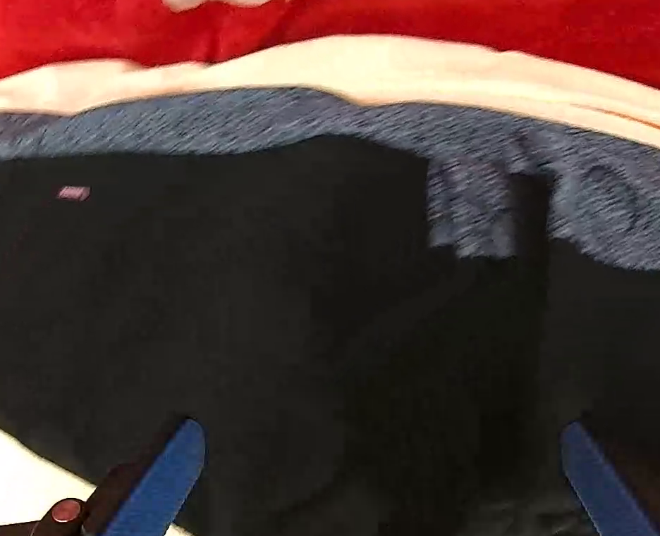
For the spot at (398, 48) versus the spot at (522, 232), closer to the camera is the spot at (522, 232).
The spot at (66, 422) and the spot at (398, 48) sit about twenty-five centimetres from each other.
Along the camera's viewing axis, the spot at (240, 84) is twenty-three centimetres out.
